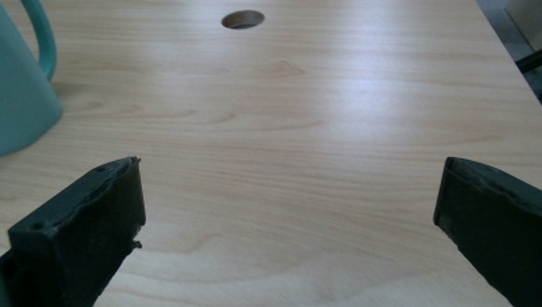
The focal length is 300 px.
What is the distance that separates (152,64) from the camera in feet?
0.928

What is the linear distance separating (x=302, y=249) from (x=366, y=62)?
0.599 feet

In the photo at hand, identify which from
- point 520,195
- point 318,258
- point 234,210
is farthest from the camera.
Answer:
point 234,210

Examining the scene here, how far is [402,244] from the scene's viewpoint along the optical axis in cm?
15.1

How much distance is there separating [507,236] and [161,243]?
0.147 m

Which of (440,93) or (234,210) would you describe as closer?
(234,210)

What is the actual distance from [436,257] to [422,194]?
37 mm

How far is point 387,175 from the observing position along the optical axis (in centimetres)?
18.0

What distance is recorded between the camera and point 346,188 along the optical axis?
0.574ft

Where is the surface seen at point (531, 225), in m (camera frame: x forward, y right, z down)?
(0.062, 0.053, 0.015)

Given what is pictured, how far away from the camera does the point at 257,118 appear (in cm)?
22.1

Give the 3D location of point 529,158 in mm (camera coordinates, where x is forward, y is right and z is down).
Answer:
(182, 156, 3)

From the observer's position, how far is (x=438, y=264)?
0.144m

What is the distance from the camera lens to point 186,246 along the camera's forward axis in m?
0.157

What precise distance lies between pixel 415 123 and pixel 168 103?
0.618 ft

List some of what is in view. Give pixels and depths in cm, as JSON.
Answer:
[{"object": "cup", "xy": [7, 89], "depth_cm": 19.2}]

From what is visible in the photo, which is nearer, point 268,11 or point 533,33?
point 268,11

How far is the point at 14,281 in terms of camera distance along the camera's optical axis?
0.051 m
